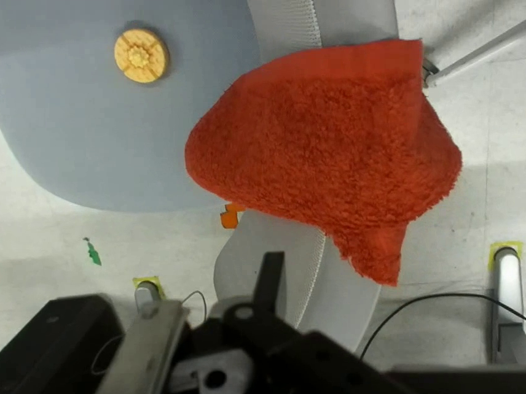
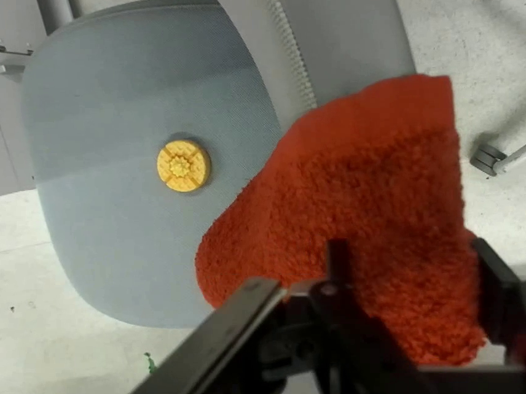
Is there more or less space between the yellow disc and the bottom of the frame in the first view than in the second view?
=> more
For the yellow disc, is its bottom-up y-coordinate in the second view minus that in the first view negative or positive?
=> negative
